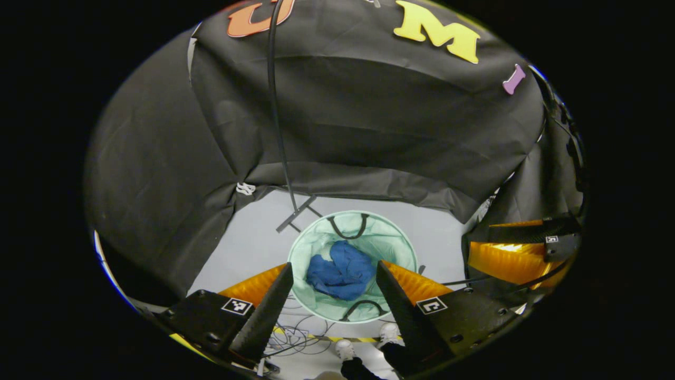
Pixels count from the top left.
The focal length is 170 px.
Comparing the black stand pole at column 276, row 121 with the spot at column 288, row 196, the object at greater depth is the spot at column 288, row 196.
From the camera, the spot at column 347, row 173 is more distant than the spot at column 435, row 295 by 30.3 inches.
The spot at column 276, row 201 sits 39.5 inches from the camera.
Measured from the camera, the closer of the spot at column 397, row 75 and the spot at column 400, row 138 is the spot at column 397, row 75.
